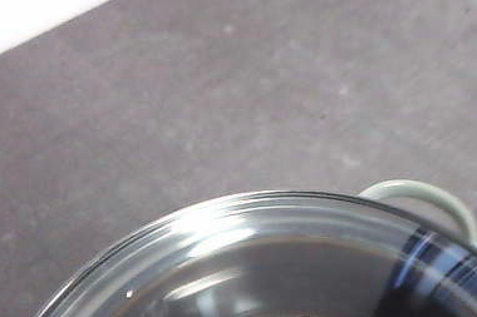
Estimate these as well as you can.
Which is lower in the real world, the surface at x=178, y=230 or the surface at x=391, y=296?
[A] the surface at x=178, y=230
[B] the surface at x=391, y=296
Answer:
[B]
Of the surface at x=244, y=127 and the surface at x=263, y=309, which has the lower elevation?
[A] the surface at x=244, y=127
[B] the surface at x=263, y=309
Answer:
[A]
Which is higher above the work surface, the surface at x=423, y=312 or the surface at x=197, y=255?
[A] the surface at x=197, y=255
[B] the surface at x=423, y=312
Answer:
[A]
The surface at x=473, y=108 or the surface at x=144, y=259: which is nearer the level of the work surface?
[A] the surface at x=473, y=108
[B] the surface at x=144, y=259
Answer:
[A]
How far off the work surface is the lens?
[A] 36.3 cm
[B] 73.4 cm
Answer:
[A]
